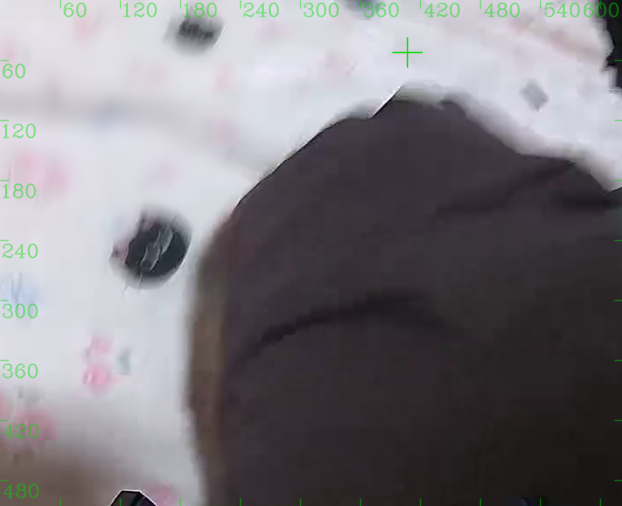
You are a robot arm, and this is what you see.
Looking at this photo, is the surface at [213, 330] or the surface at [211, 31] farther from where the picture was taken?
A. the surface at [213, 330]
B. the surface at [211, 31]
B
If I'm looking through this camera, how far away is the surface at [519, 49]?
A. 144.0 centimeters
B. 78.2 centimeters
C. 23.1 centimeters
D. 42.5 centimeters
D
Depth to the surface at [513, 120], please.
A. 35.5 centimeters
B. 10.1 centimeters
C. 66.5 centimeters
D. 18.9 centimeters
A
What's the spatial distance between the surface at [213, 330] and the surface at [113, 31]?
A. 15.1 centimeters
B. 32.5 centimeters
A
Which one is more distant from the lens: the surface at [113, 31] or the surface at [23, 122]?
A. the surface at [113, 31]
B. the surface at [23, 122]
A
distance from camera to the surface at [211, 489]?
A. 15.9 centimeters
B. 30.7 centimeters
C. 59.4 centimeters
A
